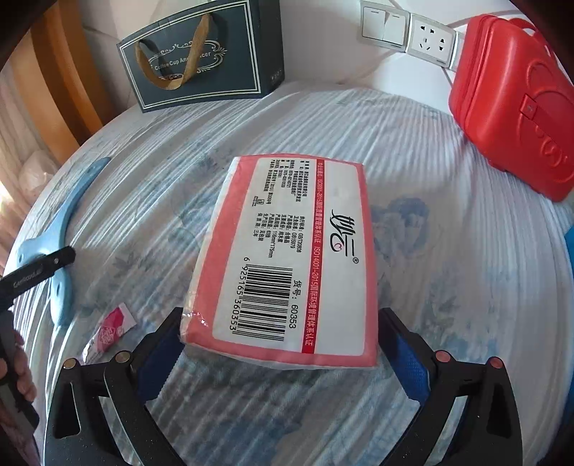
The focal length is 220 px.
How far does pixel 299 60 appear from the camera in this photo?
11.63 inches

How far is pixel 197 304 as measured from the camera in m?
0.09

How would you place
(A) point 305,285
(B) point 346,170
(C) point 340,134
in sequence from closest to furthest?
(A) point 305,285
(B) point 346,170
(C) point 340,134

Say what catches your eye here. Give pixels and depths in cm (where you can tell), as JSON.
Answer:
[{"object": "small pink sachet", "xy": [111, 326], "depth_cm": 12.6}, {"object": "red plastic case", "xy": [517, 104]}, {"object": "wall", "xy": [323, 42]}]

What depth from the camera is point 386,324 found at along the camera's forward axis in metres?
0.09

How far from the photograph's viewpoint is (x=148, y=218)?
0.18 m

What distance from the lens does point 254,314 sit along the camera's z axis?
0.09 meters

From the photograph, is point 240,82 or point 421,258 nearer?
point 421,258

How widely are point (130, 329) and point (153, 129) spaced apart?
0.30 m

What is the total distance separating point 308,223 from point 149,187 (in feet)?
0.62

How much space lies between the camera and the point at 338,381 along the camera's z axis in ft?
0.36

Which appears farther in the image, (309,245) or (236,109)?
(236,109)

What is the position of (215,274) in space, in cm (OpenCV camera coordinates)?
(-3.0, 1.3, 9.4)

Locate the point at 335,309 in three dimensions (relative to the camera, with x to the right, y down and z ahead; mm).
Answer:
(22, 27, 86)

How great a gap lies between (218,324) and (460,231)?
20.4cm

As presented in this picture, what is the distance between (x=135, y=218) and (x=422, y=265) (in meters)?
0.25

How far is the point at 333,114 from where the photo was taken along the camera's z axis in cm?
24.8

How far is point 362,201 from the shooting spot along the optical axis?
111 millimetres
